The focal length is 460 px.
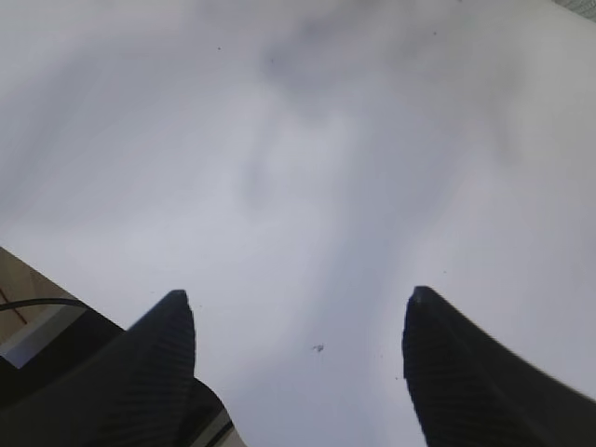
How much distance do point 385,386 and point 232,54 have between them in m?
0.26

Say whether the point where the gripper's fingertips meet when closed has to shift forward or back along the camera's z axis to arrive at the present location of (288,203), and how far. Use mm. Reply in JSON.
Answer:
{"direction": "forward", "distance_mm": 205}

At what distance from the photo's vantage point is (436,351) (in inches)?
3.74

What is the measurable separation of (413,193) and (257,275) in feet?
0.41

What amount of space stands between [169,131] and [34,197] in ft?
0.42

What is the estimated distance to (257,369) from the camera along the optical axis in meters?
0.34

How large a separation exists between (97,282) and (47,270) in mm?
46

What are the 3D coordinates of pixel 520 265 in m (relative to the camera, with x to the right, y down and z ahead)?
(0.142, 0.039, 0.297)

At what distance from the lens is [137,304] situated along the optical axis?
35.5cm

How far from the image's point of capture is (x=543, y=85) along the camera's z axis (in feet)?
0.95

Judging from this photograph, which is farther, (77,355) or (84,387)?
(77,355)

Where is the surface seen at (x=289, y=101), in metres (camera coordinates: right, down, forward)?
(-0.008, -0.074, 0.322)

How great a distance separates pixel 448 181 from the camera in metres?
0.30

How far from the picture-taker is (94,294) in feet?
1.19

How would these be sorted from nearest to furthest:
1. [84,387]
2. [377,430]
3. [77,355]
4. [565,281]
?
[84,387] → [565,281] → [377,430] → [77,355]

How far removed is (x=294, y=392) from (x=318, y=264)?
3.74 inches

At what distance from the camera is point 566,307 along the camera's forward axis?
0.29 meters

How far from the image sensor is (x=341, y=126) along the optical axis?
0.32 metres

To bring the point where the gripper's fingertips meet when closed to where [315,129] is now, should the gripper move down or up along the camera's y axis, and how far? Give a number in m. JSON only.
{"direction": "up", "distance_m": 0.079}

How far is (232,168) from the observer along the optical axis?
1.093 ft

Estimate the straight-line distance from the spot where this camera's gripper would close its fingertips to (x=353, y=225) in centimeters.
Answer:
20.1

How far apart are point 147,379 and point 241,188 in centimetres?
24.9

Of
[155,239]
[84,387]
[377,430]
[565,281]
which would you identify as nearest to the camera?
[84,387]

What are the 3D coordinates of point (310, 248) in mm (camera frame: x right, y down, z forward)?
(8, 30, 325)

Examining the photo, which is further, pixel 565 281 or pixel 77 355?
pixel 77 355

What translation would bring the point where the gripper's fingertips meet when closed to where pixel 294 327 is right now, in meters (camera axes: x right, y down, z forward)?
(-0.003, 0.062, 0.209)

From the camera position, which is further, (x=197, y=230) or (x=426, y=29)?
(x=197, y=230)
